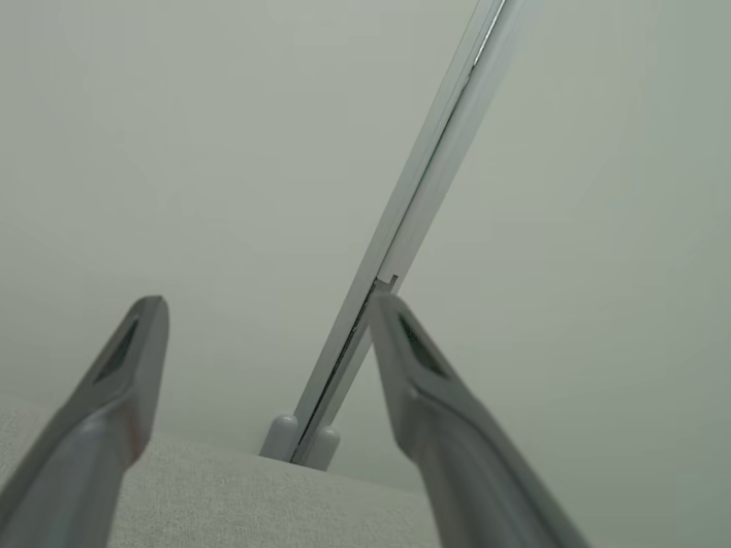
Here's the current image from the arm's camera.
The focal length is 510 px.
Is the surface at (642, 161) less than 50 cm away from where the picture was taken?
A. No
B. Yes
A. No
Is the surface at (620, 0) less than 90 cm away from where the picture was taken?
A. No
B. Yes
B. Yes
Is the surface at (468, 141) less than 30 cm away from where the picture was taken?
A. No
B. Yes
A. No
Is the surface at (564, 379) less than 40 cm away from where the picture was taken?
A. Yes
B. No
B. No
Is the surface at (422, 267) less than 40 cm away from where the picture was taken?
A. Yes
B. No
B. No
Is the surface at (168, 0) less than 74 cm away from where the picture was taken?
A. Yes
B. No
A. Yes
